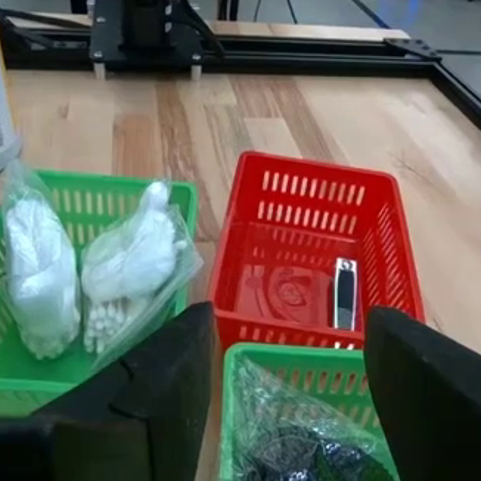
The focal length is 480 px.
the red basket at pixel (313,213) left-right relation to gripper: Right
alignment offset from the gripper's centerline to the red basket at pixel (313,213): Right: 4.2 centimetres, down: 5.5 centimetres
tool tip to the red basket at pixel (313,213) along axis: 25.2 centimetres
